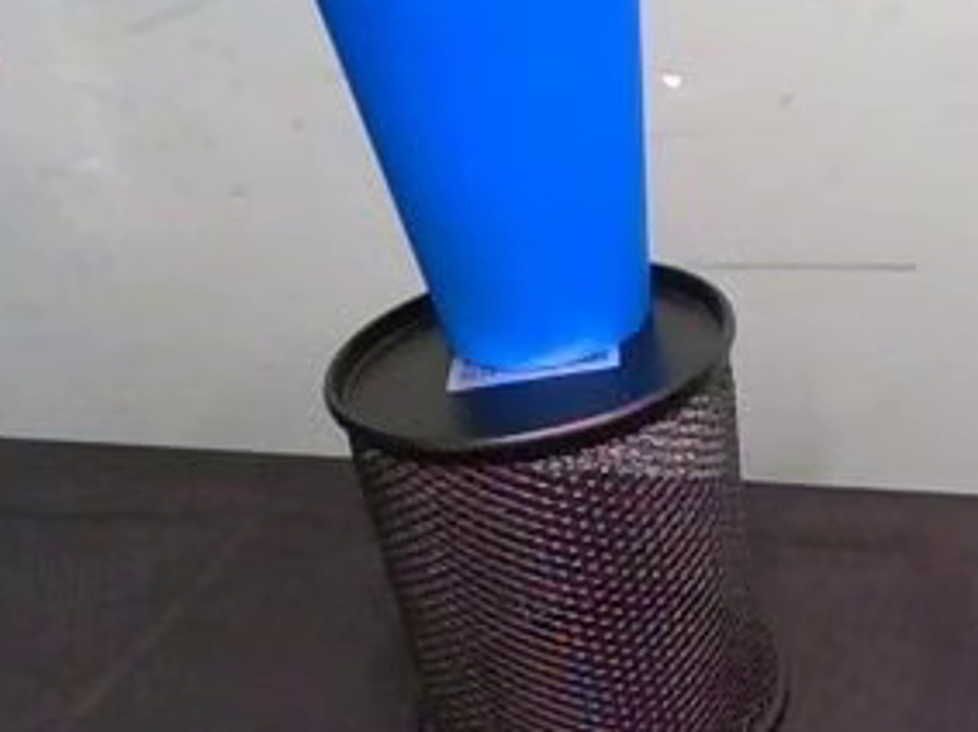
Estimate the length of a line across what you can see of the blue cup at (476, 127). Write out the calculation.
True span ≈ 5.0 cm
Endpoints: (369, 131), (642, 122)
Apparent span = √((642 − 369)² + (131 − 122)²) = 273 px
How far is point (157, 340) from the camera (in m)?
0.826
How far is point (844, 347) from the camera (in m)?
0.669
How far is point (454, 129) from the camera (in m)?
0.241
